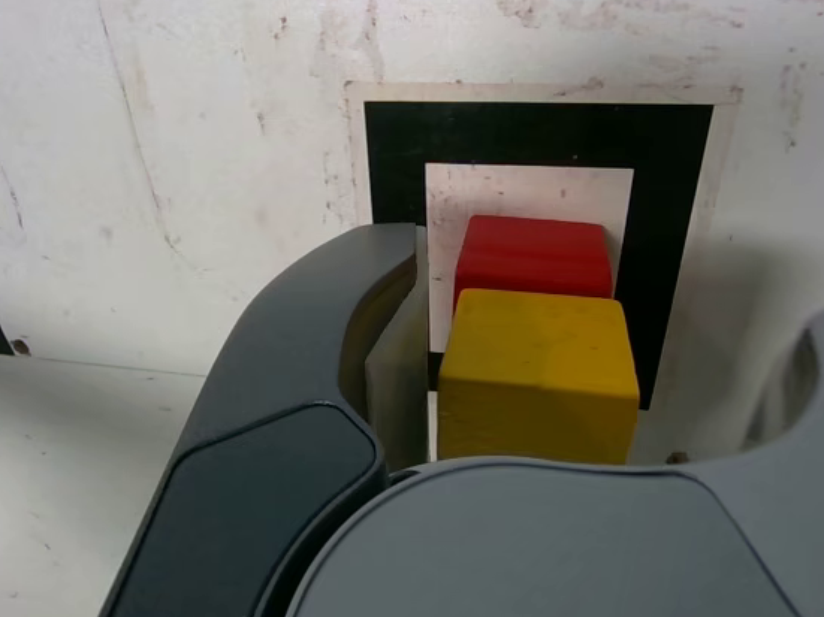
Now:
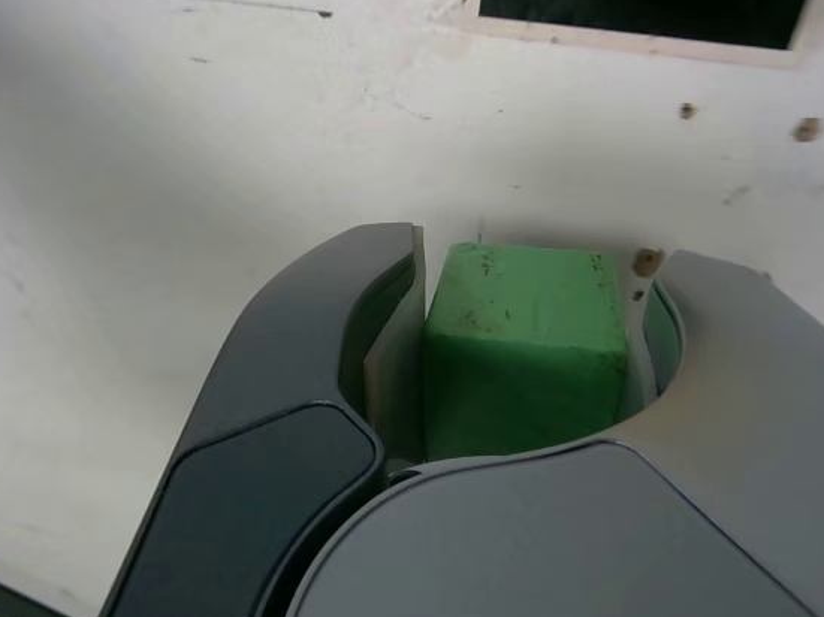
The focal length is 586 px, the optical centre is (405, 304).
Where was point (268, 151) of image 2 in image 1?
hidden
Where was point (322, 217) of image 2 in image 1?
hidden
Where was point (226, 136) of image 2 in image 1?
hidden
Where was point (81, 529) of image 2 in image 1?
out of view
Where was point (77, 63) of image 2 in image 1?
[85, 411]
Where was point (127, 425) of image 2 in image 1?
out of view
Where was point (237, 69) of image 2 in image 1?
hidden
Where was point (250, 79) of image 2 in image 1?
hidden
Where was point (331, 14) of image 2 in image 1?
hidden
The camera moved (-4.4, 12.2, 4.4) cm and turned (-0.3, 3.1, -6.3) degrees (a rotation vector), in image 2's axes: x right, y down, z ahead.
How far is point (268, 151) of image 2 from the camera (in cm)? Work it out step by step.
Match in image 1: hidden, so can't triangulate
Estimated depth ≈ 21.8 cm
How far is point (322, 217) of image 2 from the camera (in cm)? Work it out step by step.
Match in image 1: hidden, so can't triangulate
Estimated depth ≈ 22.7 cm
